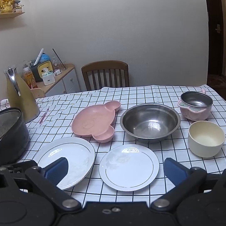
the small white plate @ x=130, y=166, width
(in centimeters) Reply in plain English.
Around 15.4 centimeters across.

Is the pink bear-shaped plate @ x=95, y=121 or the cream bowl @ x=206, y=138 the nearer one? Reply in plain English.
The cream bowl is closest.

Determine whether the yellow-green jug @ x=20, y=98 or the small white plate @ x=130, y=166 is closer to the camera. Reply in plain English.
Should be the small white plate.

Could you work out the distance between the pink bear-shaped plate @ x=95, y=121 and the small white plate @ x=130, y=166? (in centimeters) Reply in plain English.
Straight line: 26.2 centimeters.

